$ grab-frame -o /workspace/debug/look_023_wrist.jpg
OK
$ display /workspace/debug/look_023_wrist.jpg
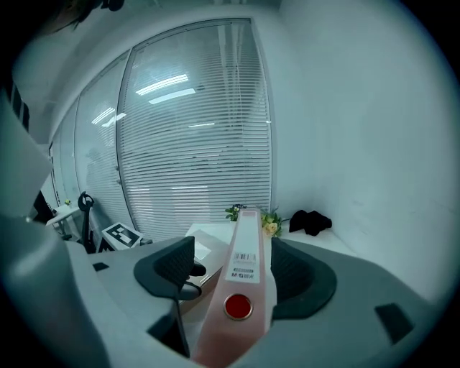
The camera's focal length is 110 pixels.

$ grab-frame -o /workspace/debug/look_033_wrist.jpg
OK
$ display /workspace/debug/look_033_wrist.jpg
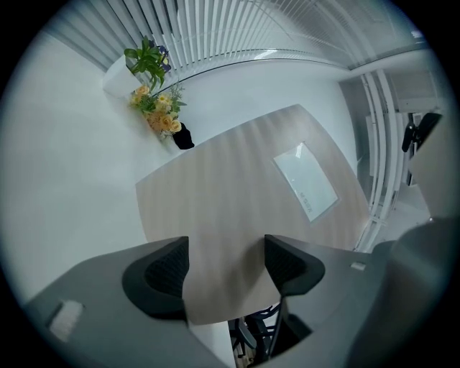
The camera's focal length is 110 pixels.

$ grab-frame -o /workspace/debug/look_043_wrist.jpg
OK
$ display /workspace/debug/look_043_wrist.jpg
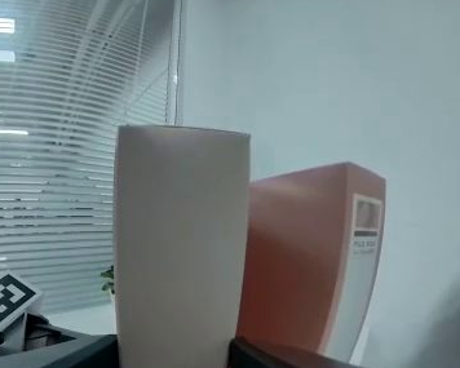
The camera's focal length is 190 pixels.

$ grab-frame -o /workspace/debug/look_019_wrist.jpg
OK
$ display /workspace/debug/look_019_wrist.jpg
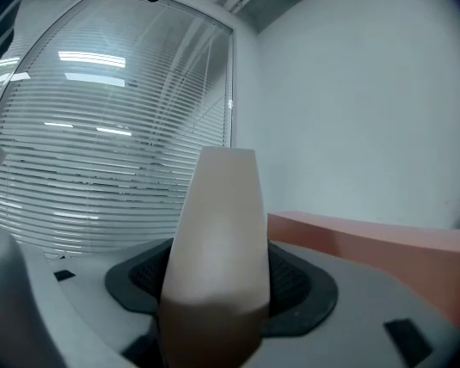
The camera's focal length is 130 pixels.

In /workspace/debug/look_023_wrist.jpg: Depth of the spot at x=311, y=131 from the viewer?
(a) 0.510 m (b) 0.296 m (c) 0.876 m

(a) 0.510 m

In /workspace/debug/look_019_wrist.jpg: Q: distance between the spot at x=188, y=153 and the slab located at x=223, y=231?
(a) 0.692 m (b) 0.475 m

(b) 0.475 m

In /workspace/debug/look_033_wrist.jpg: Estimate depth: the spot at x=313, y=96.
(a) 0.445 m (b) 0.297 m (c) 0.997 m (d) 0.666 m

(d) 0.666 m

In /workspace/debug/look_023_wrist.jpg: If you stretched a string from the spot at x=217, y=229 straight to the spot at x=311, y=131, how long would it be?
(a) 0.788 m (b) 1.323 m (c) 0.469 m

(a) 0.788 m

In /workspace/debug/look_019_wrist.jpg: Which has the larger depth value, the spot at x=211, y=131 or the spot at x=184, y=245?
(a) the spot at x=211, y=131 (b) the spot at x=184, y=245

(a) the spot at x=211, y=131

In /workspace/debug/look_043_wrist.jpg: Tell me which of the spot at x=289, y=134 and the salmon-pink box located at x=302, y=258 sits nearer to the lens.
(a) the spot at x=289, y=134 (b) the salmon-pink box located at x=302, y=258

(b) the salmon-pink box located at x=302, y=258

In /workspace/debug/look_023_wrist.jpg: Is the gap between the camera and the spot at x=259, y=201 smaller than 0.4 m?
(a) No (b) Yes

(a) No

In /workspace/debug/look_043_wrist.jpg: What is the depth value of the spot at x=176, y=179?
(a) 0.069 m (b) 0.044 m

(a) 0.069 m

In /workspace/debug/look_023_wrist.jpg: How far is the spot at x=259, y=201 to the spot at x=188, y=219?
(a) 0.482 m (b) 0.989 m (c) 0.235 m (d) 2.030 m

(a) 0.482 m

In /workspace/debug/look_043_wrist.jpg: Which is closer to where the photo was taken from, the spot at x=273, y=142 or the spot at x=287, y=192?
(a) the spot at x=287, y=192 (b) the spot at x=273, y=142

(a) the spot at x=287, y=192

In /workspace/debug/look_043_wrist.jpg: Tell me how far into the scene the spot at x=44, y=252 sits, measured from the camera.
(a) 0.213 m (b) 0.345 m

(b) 0.345 m

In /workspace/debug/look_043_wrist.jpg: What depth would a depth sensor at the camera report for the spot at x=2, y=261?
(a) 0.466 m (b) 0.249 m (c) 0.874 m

(b) 0.249 m

